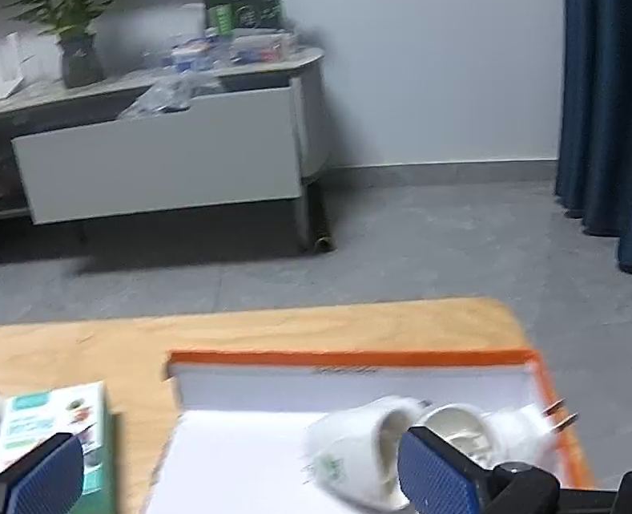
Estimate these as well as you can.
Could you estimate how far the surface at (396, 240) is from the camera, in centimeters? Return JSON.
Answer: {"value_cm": 143.0}
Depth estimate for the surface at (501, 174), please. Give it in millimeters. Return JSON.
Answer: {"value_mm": 1704}
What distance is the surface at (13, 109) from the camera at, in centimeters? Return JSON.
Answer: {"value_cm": 120.1}
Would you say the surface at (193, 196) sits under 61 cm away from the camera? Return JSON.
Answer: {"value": false}
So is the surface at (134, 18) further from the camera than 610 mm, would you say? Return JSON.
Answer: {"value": true}
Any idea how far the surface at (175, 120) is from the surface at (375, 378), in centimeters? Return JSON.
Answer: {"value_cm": 90.4}
